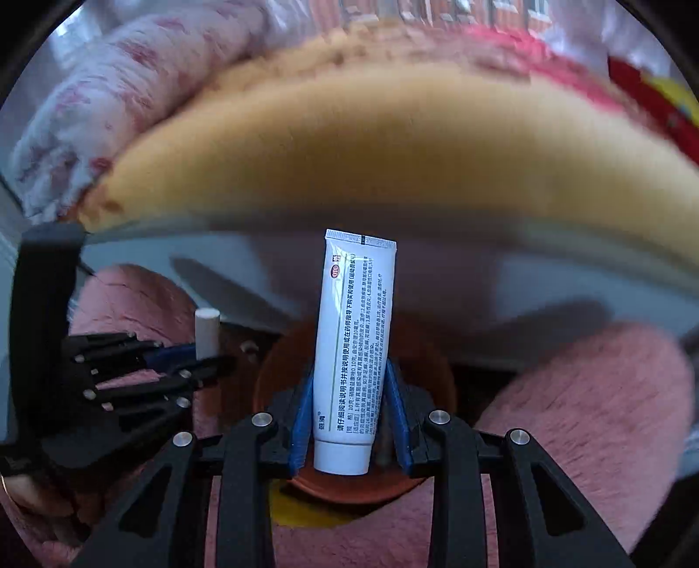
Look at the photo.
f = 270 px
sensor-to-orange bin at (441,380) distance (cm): 28.7
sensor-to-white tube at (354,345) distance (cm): 10.6
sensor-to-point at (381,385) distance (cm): 10.7
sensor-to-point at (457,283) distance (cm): 22.0
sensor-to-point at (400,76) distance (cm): 12.6
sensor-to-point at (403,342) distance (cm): 33.8
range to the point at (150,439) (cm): 7.7
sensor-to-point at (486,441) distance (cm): 6.9
